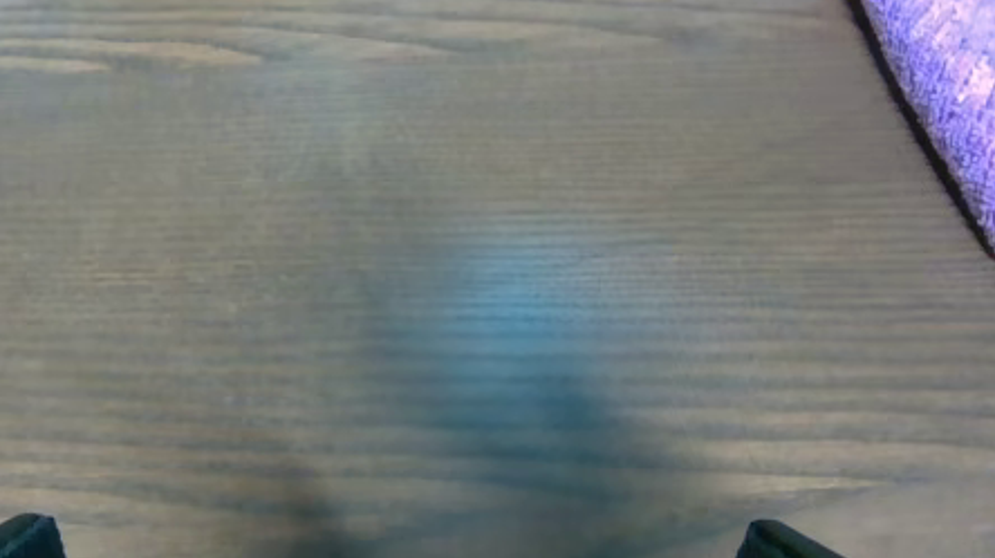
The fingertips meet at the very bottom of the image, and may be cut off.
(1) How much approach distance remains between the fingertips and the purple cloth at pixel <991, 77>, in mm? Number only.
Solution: 192
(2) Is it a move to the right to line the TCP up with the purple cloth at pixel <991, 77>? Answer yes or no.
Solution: yes
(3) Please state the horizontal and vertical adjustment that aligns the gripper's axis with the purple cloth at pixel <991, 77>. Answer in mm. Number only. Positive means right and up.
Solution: [212, 31]
